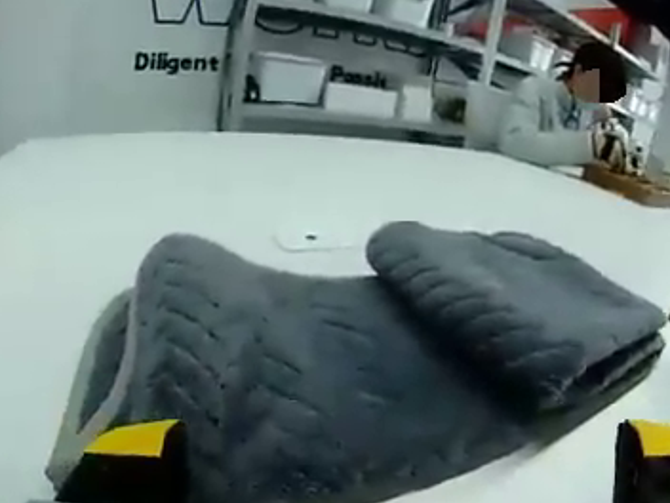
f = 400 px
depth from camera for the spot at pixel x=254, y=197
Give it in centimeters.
46.8
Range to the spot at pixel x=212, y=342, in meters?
0.171
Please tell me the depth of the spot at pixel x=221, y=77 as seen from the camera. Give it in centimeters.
226.8
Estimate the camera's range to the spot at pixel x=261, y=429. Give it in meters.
0.151
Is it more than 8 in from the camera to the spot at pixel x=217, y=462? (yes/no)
no
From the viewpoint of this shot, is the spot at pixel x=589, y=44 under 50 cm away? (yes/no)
no
